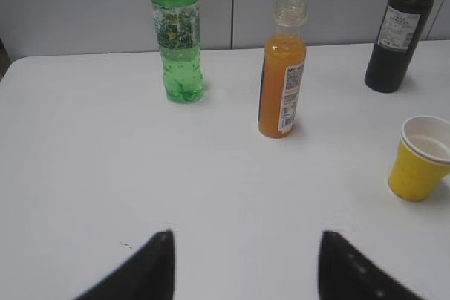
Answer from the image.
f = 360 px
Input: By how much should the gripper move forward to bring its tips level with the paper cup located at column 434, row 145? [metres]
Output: approximately 0.305 meters
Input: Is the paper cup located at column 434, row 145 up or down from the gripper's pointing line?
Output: down
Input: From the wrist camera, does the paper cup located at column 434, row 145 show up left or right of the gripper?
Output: right
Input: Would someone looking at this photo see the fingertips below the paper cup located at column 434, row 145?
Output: yes
